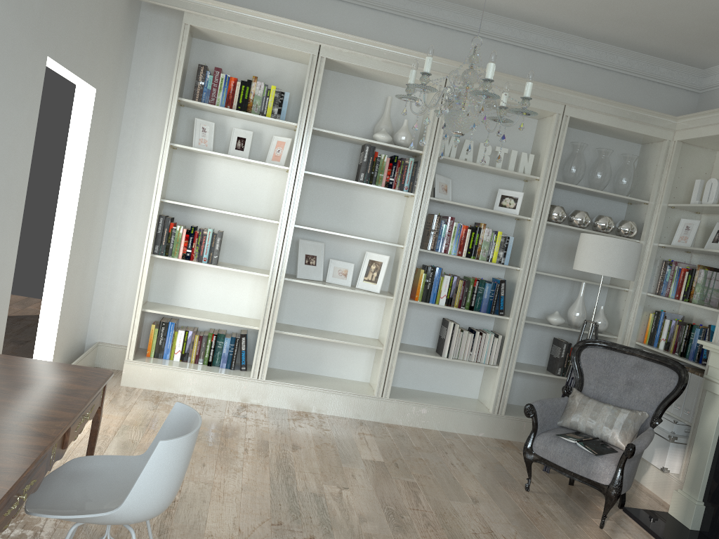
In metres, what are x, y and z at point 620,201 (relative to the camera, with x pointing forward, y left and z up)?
(5.33, -2.23, 0.59)

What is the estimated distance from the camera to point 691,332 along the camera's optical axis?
4.59 m

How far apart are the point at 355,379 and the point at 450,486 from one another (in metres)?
1.52

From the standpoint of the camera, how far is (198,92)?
457 cm

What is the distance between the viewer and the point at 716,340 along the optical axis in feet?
13.7

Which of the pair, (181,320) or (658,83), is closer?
(181,320)

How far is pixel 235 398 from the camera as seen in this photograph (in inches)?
184

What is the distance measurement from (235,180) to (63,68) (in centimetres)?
173

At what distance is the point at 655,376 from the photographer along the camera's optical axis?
4.04 meters

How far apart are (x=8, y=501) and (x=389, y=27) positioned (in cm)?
433

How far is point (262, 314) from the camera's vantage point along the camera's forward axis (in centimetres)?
465

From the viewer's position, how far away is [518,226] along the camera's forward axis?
521cm

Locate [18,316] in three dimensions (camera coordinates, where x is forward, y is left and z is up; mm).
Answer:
(5922, 3242, -444)

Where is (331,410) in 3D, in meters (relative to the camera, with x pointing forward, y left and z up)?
(4.80, 0.21, -1.09)

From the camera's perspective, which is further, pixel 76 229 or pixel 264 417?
pixel 264 417

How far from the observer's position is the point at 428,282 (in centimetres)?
490

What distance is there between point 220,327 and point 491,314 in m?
2.18

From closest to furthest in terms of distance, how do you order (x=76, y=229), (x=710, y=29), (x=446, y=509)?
(x=446, y=509) → (x=76, y=229) → (x=710, y=29)

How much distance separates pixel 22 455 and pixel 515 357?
3905 mm

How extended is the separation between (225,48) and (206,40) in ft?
0.49

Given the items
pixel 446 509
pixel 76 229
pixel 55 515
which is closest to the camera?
pixel 55 515

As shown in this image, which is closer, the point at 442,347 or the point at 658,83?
the point at 442,347

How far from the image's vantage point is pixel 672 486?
14.2 ft
